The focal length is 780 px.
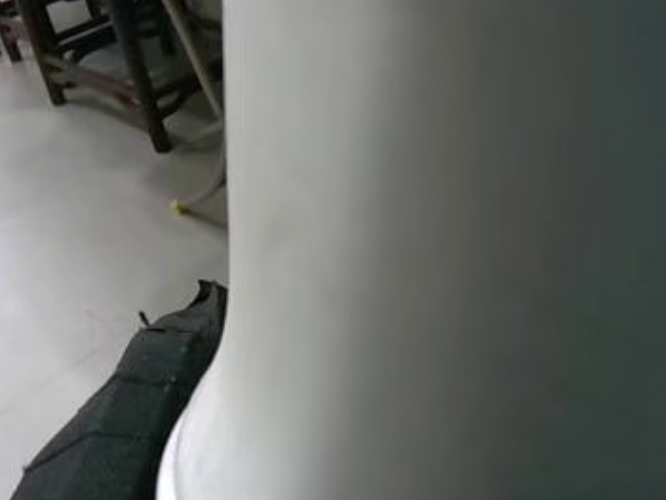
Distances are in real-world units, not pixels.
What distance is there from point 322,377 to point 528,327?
0.053 ft

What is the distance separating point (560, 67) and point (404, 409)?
0.089ft

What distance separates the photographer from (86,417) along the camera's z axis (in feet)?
0.24

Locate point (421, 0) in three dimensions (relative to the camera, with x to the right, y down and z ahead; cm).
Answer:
(0.6, -1.6, 4.9)

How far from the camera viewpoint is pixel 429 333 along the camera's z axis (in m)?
0.06

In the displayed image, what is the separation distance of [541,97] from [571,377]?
0.02 metres

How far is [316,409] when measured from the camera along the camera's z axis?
0.06 m

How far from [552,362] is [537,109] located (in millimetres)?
18

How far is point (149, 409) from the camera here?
0.07 m

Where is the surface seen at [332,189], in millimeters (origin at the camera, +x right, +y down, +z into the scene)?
(0, -4, 56)

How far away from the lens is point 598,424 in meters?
0.06

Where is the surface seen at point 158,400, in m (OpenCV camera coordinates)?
(-0.016, 0.014, 0.074)

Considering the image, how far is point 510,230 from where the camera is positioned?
5.2 centimetres

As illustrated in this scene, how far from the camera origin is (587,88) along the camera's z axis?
0.05 m

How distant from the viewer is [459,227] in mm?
53

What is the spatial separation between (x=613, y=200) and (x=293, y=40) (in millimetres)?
25

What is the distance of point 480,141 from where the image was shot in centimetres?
5.1
